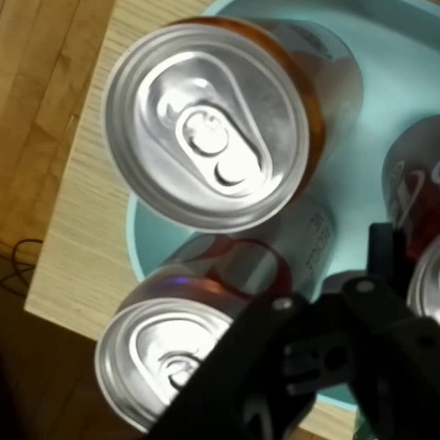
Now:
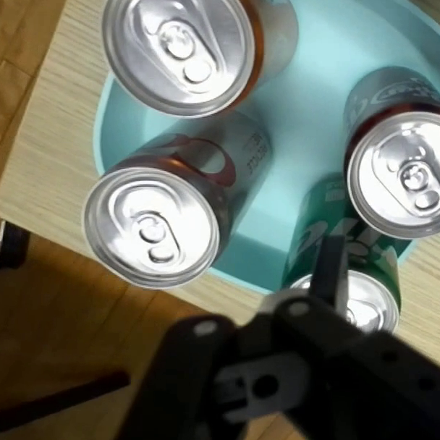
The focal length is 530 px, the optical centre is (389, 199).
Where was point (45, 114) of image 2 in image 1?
[79, 199]
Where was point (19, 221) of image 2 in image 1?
[55, 318]
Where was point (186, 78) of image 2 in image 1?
[219, 179]
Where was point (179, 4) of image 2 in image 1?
[204, 82]
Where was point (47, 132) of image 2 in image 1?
[81, 218]
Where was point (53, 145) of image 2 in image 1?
[89, 232]
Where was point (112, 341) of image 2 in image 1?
hidden
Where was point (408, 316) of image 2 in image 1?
out of view
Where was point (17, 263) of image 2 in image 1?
hidden
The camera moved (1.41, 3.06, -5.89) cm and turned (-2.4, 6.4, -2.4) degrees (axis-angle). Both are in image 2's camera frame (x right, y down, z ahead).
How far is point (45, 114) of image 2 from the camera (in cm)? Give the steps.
Same point in image 1: (79, 199)
Lens distortion: small
Without the rotation = (79, 199) rotated by (2.4, -6.4, 2.4) degrees = (-6, 161)
Disparity in x = -6 − 45 = -51 px
Pixels from centre = -6 − 389 = -395 px
Depth = (focal length × move right − pixels from centre × move ahead) / disparity = (530 × 1.41 − (-395) × (-5.89)) / (-51) = (747.3 − 2326.55) / (-51) = -1579.25 / (-51) = 31.0 cm
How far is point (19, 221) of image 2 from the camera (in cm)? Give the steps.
Same point in image 1: (55, 318)
Lens distortion: small
Without the rotation = (55, 318) rotated by (2.4, -6.4, 2.4) degrees = (-36, 287)
Disparity in y = 287 − 221 = 66 px
Pixels from centre = 287 − 199 = 88 px
Depth = (focal length × move down − pixels from centre × move ahead) / disparity = (530 × 3.06 − 88 × (-5.89)) / 66 = (1621.8 − (-518.32)) / 66 = 2140.12 / 66 = 32.4 cm
